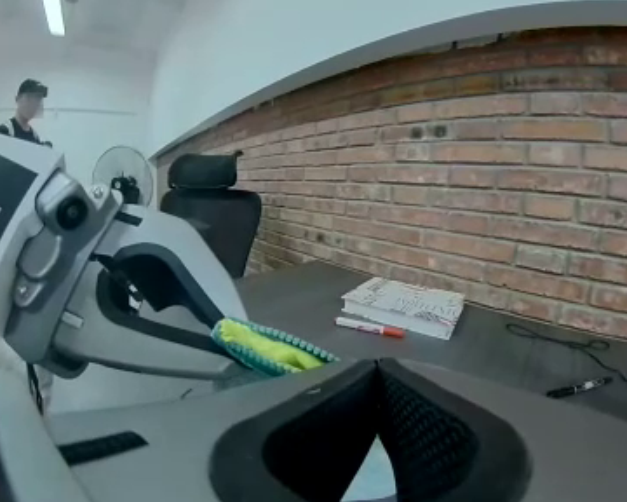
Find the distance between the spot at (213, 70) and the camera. Around 139.2cm.
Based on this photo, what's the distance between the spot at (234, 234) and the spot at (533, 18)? Around 110.0cm.
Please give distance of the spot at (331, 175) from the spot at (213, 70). Around 115.3cm.
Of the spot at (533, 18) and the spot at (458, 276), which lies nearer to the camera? The spot at (533, 18).
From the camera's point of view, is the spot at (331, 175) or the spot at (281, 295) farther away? The spot at (331, 175).
